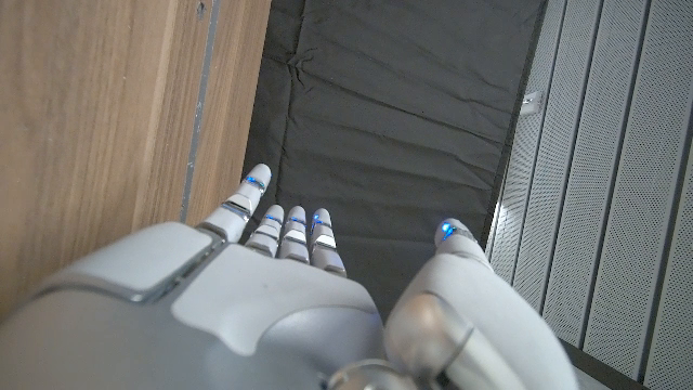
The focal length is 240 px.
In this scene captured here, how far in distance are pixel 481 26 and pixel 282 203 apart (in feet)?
2.694

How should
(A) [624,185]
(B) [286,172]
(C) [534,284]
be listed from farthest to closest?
(C) [534,284]
(A) [624,185]
(B) [286,172]

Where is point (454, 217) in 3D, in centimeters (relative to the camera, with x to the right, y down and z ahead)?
(38.6, 5.2, 82.4)

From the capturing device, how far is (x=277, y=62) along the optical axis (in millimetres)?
609

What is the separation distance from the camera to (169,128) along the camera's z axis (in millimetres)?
219

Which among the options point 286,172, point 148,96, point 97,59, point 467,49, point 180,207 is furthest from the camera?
point 467,49

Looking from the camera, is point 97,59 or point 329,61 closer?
point 97,59

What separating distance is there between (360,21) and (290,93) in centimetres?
28.5

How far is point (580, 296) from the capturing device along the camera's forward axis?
1132 mm

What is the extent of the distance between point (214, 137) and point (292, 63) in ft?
1.255

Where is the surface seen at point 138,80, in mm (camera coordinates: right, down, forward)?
(-144, -79, 170)

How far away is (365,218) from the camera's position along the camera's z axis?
28.61 inches

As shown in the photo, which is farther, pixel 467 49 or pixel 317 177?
pixel 467 49

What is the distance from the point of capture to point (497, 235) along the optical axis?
63.56 inches

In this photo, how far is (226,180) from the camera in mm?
425

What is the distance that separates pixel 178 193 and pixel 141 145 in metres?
0.081

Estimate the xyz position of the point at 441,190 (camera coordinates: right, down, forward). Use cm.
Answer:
(33.1, -3.3, 79.9)

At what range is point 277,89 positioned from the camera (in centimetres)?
61.2

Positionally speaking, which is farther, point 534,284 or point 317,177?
point 534,284

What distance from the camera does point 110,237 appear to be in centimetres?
17.0

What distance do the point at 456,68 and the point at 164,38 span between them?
82.1cm

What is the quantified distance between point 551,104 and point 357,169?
4.886 feet

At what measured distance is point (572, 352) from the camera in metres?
1.120
